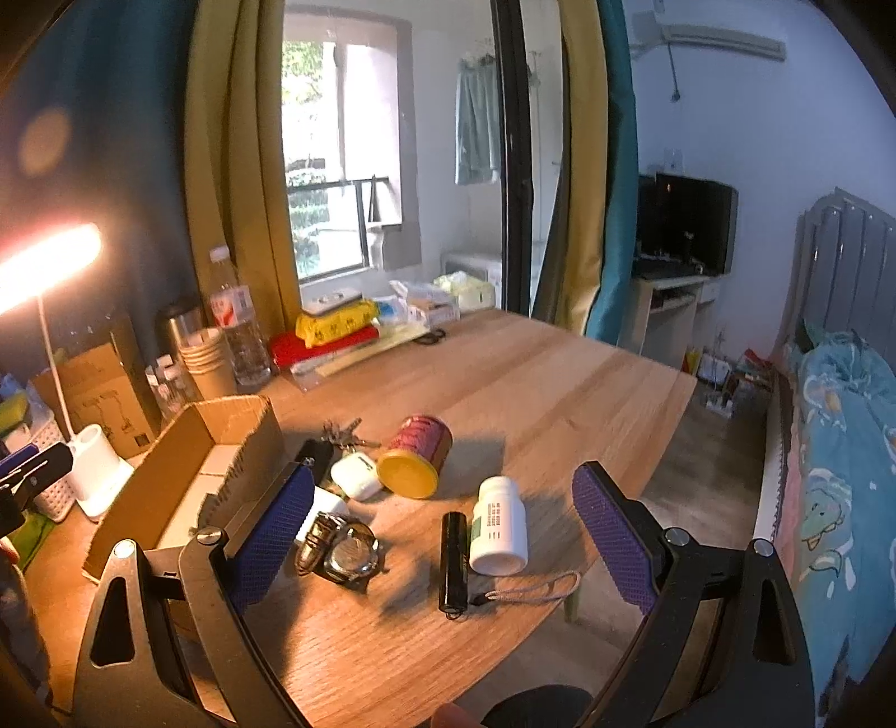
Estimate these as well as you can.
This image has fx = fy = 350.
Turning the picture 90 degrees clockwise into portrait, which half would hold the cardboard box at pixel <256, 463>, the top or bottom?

top

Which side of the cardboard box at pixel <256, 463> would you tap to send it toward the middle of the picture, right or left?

left

